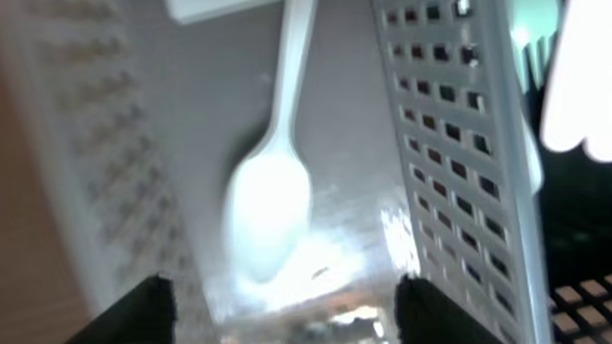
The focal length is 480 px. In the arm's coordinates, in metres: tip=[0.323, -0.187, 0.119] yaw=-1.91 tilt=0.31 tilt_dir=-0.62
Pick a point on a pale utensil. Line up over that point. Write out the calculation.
Pale utensil: at (268, 189)
Going straight down, the gripper lands at: (255, 162)
Gap right in the image ~ 0.006 m
Gap up in the image ~ -0.013 m
Image right, in the arm's axes = (cos(yaw), sin(yaw)) = (cos(-1.91), sin(-1.91)) = (-0.333, -0.943)
Image up, in the arm's axes = (-sin(yaw), cos(yaw)) = (0.943, -0.333)
Move = gap right * image right + gap up * image up = 0.006 * (-0.333, -0.943) + (-0.013) * (0.943, -0.333) = (-0.014, -0.001) m
Target = tip + move = (0.323, -0.187) + (-0.014, -0.001) = (0.309, -0.188) m
Distance to move = sqrt((-0.014)**2 + (-0.001)**2) = 0.014 m
Lined up before the move (within 0.02 m)? 0.014 < 0.02, so yes
